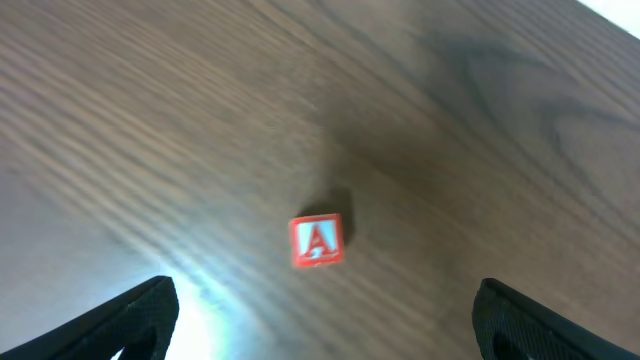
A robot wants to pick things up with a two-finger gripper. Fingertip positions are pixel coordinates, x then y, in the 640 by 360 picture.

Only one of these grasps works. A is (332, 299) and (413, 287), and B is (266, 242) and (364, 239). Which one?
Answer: B

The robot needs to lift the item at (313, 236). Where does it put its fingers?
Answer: [[277, 239], [353, 235]]

